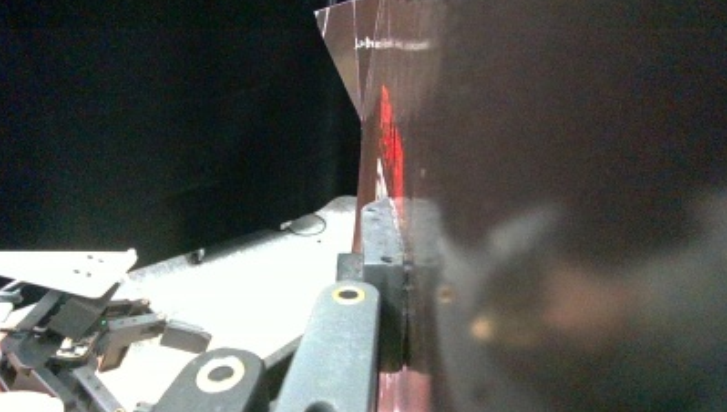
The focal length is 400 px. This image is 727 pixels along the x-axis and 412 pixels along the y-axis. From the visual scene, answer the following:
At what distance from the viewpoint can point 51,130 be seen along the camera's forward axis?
3.401ft

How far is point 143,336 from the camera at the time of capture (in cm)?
32.0

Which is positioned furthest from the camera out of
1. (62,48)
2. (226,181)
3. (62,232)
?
(226,181)

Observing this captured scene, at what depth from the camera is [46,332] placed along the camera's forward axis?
0.258 m

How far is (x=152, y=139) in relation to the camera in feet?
3.924

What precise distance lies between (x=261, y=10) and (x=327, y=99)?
0.389 m

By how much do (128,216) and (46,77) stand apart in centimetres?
45.1

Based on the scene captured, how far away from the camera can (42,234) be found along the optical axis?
113.2 cm

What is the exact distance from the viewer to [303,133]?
4.963ft

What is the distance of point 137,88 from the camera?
1.111 meters

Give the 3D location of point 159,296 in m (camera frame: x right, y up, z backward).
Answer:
(-0.745, -0.330, -1.445)

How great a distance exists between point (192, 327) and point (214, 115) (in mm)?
1065

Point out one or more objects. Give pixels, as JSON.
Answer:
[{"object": "cover", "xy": [545, 124]}]

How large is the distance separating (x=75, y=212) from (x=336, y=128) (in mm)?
910

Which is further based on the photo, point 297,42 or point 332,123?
point 332,123

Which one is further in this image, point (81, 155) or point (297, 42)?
point (297, 42)

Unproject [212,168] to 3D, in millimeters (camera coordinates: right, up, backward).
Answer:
(-519, 128, -1360)

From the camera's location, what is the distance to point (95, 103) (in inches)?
42.04
